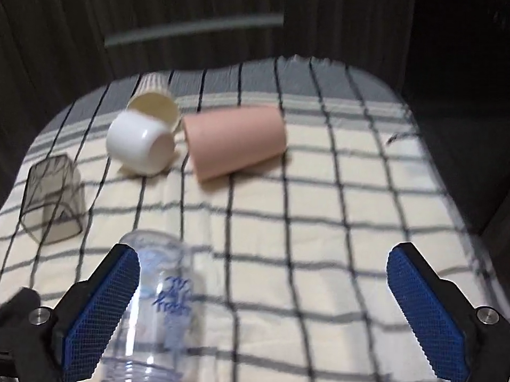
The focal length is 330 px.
[INFO] greater camera distance (the pink cup seen at (226, 139), the cloth seen at (309, 378)): pink cup
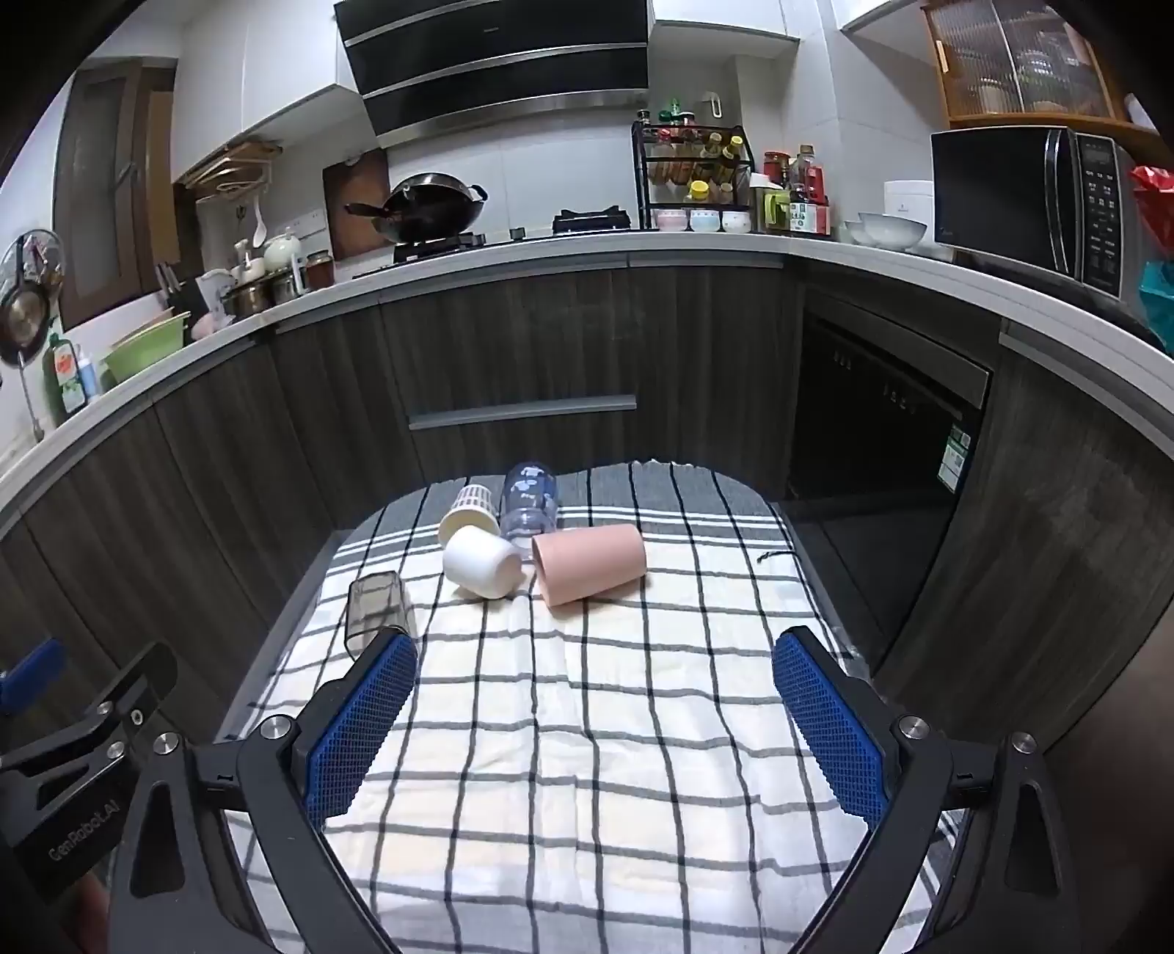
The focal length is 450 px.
[INFO] greater camera distance (the checked cloth seen at (593, 776), the white cup seen at (483, 561)): white cup
